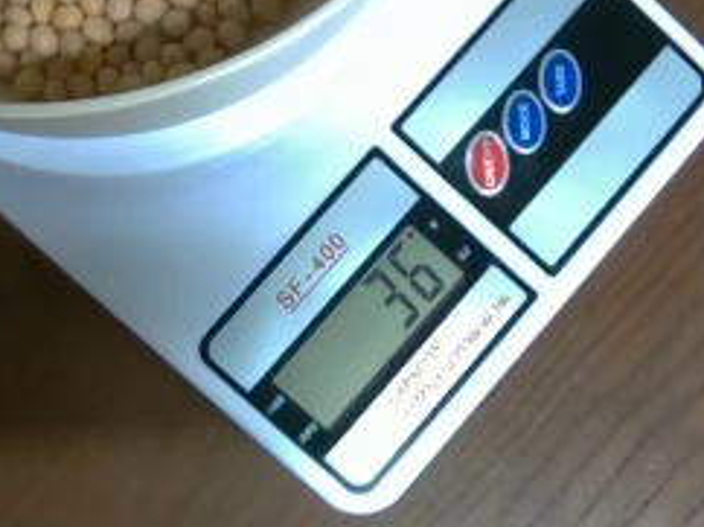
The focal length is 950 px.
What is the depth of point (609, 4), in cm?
24.7
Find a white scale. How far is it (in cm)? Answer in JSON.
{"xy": [341, 269], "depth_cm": 23.7}
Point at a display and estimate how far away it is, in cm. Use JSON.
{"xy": [405, 286], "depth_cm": 23.8}
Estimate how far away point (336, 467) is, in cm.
23.4
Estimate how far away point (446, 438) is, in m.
0.24
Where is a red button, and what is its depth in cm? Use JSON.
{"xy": [490, 164], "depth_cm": 24.2}
